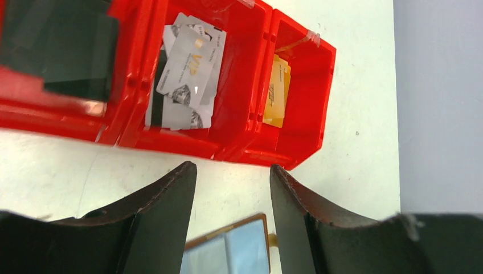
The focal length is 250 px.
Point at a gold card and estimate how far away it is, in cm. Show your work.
Pixel: (277, 91)
Edge pixels: (273, 118), (280, 62)
Size in pixels = sqrt((280 - 273)**2 + (118 - 62)**2) = 56 px
Real size ~ 8.3 cm
Depth = focal length * real size / size in pixels = 250 * 8.3 / 56 = 37.1 cm
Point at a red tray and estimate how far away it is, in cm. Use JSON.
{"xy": [171, 141], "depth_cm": 24.8}
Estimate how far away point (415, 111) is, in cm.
61.1
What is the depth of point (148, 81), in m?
0.203
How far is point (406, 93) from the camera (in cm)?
61.9
